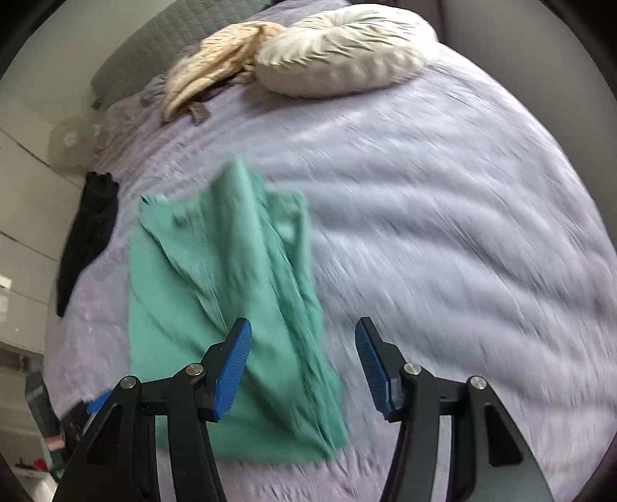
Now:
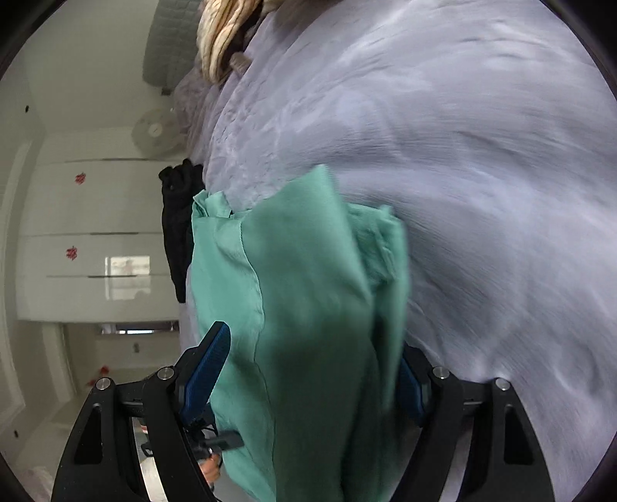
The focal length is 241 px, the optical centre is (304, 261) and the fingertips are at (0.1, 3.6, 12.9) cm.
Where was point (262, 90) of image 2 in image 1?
[220, 138]
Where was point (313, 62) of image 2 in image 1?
[269, 134]
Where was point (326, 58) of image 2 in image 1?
[280, 135]
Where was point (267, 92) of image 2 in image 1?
[226, 141]
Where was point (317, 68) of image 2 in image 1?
[272, 139]
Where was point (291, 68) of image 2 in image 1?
[252, 132]
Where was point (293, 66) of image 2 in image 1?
[254, 132]
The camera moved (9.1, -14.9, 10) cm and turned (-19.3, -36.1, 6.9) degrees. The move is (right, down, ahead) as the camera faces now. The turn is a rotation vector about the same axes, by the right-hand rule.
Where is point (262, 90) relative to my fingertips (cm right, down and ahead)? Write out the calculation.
Match in image 1: (220, 138)
Lens distortion: too large to triangulate
Estimated depth ~ 22.6 cm
Right of the camera ~ -4.9 cm
Down from the camera ~ -19.9 cm
From the fingertips = (right, down, depth) - fingertips = (-4.9, -19.9, 22.6) - (0.1, 3.6, 12.9) = (-5.0, -23.5, 9.7) cm
Would the fingertips close on that exact spot? no
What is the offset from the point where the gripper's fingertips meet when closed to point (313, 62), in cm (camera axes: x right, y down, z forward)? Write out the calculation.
Match in image 1: (269, 134)
Lens distortion: too large to triangulate
Estimated depth ~ 13.0 cm
Right of the camera ~ 0.7 cm
Down from the camera ~ -14.4 cm
From the fingertips = (right, down, depth) - fingertips = (0.7, -14.4, 13.0) - (0.1, 3.6, 12.9) = (0.6, -18.0, 0.1) cm
Would the fingertips close on that exact spot? no
